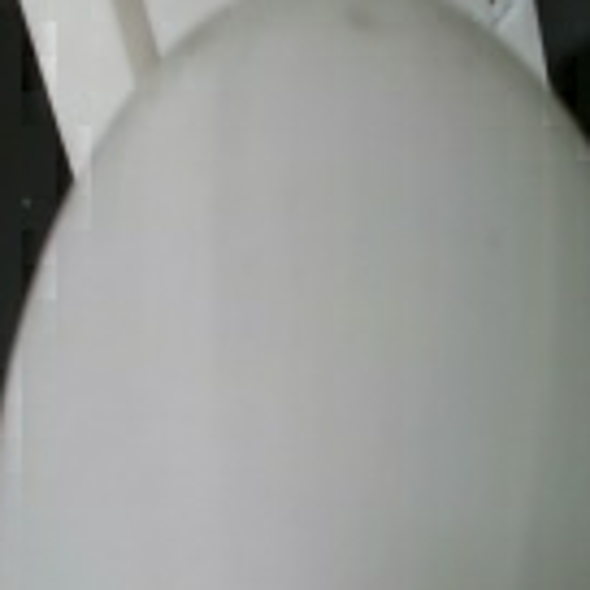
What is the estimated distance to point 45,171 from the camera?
0.197 meters

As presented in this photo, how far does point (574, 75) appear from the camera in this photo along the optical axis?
0.180m

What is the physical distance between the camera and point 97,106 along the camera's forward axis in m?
0.158

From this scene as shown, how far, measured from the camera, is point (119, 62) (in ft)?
0.512

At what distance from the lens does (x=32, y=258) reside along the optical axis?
20.4cm

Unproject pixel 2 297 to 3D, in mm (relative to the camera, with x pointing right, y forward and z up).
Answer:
(-90, 208, 0)

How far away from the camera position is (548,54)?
0.179 meters

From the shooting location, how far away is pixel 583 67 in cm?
17.9

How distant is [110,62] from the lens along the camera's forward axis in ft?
0.512

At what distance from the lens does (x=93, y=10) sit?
0.153 m
